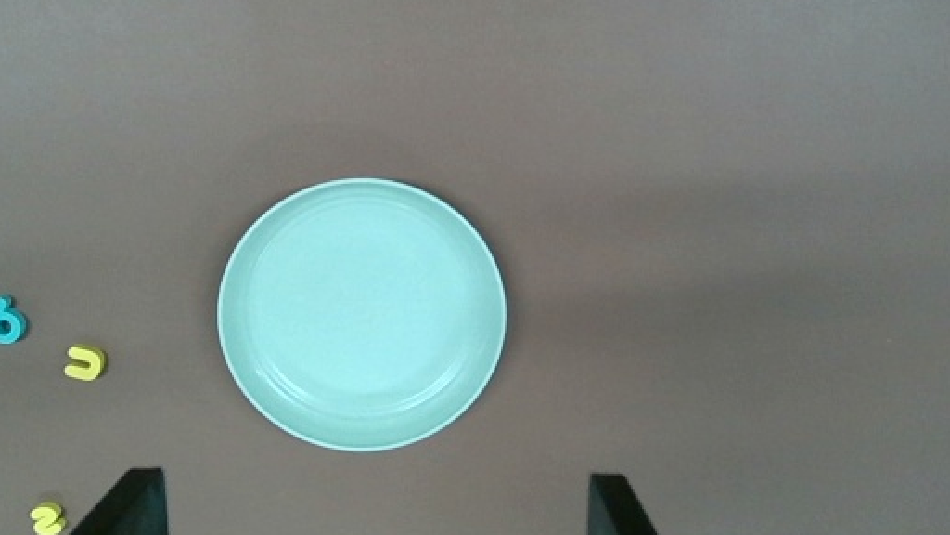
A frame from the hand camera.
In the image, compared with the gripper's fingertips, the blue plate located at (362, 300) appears higher.
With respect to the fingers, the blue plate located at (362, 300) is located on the left.
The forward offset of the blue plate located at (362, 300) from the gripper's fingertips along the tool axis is 35cm.
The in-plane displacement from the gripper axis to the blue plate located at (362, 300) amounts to 4cm left and 3cm down.
